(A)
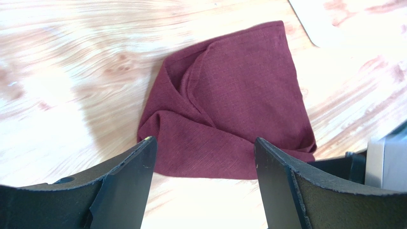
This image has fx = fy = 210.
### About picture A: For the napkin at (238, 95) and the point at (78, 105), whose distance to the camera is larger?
the napkin at (238, 95)

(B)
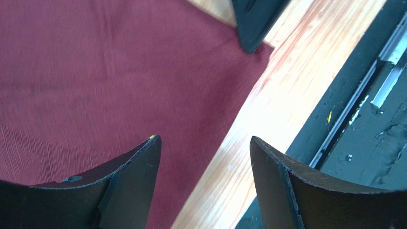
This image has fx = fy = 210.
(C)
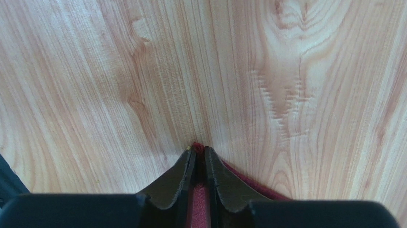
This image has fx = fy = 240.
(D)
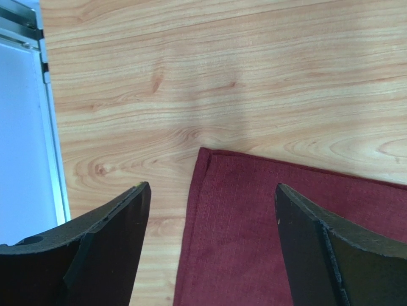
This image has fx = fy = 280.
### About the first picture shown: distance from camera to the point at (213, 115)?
24.7 cm

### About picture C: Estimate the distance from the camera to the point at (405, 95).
16.8 cm

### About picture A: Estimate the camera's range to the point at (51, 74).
17.6 cm

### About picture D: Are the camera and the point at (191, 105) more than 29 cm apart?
nope

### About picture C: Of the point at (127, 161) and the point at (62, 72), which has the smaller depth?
the point at (62, 72)

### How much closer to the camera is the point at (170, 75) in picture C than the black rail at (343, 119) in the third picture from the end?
10.3 cm

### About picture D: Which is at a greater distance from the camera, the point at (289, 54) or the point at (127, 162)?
the point at (127, 162)

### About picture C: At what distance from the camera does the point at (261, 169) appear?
17.3 cm

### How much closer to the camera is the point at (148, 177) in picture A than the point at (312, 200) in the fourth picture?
7.0 cm

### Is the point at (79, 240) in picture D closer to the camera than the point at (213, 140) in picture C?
yep

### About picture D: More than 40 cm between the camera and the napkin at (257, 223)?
nope

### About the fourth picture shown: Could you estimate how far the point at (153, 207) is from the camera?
22.8 cm

